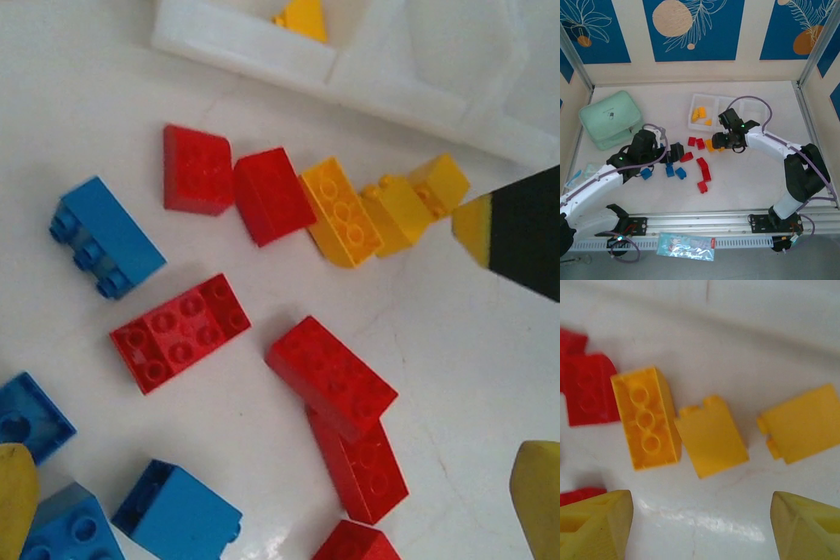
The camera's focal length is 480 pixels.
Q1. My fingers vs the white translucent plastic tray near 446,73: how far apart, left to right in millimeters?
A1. right: 135

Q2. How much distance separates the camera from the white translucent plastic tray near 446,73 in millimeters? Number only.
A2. 362

